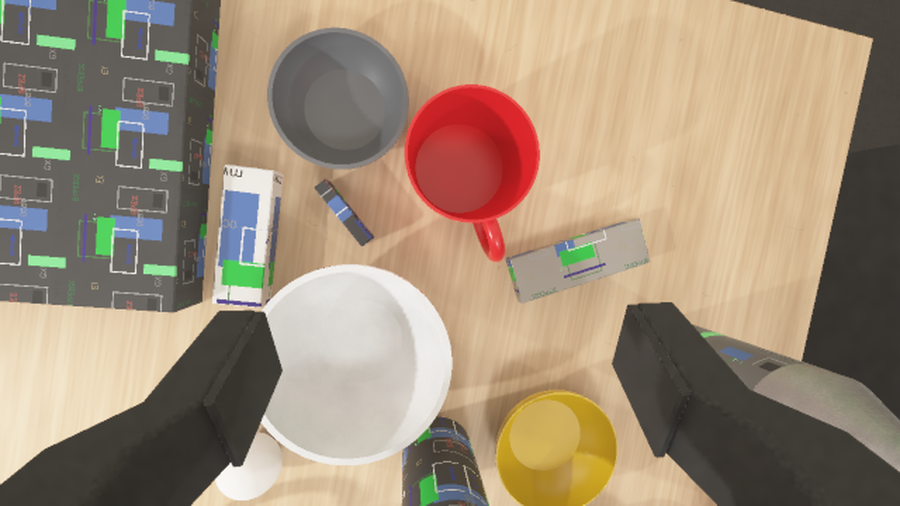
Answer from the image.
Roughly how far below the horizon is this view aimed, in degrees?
approximately 83 degrees
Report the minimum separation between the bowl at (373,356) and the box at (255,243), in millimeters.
approximately 17 millimetres
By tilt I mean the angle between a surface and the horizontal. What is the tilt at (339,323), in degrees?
approximately 0 degrees
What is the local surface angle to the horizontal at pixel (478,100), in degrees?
approximately 86 degrees
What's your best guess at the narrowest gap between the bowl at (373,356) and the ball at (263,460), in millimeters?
approximately 33 millimetres
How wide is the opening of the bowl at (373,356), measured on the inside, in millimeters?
approximately 117 millimetres
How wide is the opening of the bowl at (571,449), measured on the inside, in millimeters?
approximately 90 millimetres
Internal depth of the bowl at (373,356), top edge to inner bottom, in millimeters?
approximately 57 millimetres
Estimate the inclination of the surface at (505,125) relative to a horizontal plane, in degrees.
approximately 84 degrees
